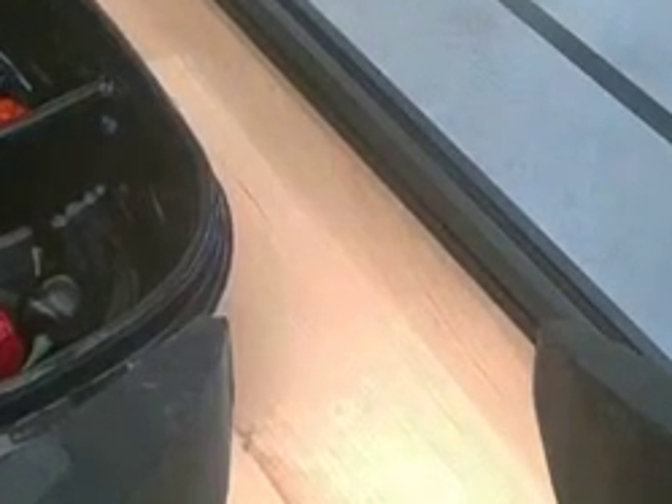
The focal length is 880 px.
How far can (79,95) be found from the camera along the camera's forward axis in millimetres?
268

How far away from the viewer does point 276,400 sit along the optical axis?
10.17 inches

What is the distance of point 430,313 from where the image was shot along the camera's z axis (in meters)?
0.29

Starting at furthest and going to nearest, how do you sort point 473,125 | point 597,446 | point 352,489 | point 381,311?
point 473,125 → point 381,311 → point 352,489 → point 597,446

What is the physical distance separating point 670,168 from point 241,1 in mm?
1510

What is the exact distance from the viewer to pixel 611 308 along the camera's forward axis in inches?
11.19

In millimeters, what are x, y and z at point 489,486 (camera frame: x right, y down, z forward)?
(44, 67, 255)

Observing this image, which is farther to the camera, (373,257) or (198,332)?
(373,257)

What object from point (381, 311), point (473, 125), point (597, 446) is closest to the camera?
point (597, 446)

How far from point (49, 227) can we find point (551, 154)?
1.49 metres

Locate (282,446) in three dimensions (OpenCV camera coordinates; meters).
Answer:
(-0.016, 0.055, 0.250)

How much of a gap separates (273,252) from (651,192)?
4.897 ft

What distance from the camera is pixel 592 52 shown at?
188.7 cm

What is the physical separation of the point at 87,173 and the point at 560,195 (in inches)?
55.57

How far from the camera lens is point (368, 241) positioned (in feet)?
0.99

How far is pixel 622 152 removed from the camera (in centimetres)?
170.7

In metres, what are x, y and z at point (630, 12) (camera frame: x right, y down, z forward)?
(0.662, -0.544, 2.008)

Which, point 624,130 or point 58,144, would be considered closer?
point 58,144

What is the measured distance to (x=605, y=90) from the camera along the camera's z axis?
5.960ft

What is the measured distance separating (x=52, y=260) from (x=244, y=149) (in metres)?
0.08

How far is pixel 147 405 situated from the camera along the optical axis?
0.253 ft

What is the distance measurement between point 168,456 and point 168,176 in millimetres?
193

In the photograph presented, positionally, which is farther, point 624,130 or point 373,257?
point 624,130
